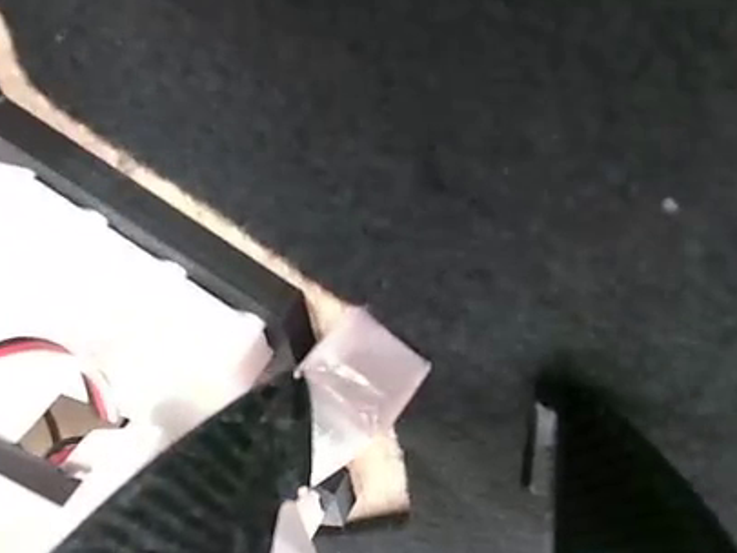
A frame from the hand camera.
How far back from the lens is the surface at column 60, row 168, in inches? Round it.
5
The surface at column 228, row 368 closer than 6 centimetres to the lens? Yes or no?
no
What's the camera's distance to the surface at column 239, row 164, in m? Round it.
0.12
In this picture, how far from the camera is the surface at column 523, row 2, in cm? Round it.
8
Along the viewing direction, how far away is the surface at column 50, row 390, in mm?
155
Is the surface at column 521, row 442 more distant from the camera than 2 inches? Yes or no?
yes
